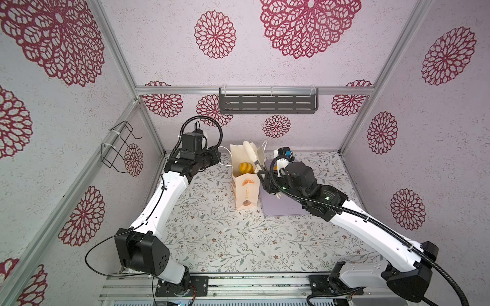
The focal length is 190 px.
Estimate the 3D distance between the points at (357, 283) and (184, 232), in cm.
71.0
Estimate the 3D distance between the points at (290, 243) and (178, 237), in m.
0.520
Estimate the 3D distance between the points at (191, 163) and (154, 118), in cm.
69.1
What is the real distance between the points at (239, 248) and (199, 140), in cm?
52.7
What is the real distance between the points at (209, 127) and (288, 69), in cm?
53.6
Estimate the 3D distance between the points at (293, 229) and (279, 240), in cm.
9.2
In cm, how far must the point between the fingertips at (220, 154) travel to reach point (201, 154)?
15.3
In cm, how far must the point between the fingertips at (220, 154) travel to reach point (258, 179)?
19.3
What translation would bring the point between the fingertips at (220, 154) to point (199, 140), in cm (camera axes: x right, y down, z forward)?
-4.3, -2.8, -19.7
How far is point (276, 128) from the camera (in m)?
1.162
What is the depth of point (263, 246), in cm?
85.8
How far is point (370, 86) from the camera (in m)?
0.950
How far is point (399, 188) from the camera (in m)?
0.838
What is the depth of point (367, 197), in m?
1.061
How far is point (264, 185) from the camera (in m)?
0.630
